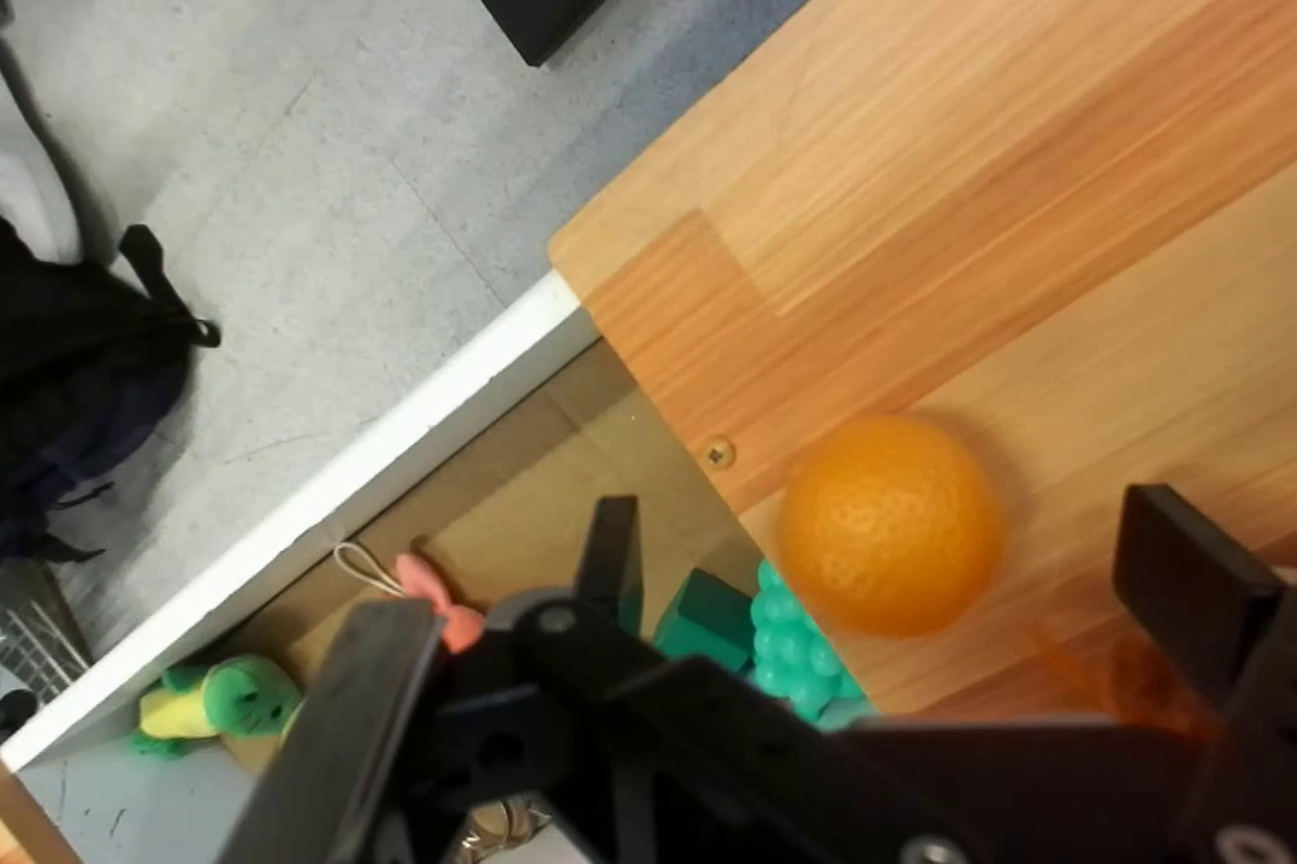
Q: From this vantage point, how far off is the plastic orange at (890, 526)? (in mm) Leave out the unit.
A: 153
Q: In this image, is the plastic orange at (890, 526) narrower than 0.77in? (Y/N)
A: N
